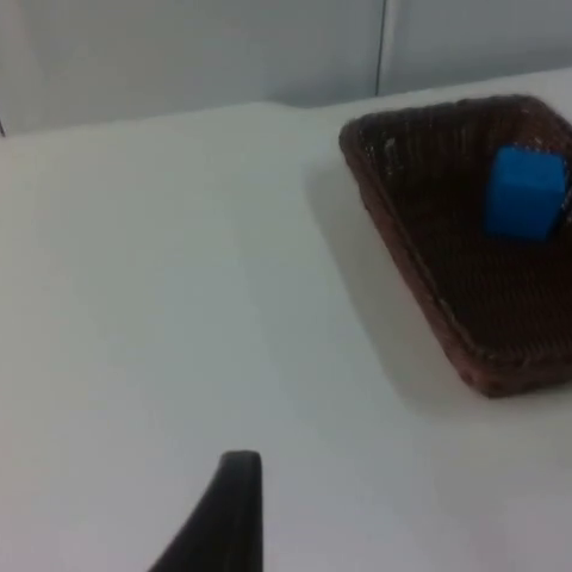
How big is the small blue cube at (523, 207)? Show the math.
True size ≈ 6.8 cm
Edges: (519, 238), (532, 152)
Apparent size = √((532 − 519)² + (238 − 152)²) = 87 px
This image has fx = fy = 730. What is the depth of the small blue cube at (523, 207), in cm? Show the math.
Depth = focal length × true size ÷ apparent size = 730 × 6.8 ÷ 87 = 57.1 cm
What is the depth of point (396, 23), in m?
0.76
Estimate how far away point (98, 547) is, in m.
0.43
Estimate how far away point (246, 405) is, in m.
0.50
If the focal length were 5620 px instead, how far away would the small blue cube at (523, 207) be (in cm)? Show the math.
Depth = focal length × true size ÷ apparent size = 5620 × 6.8 ÷ 87 = 439.3 cm
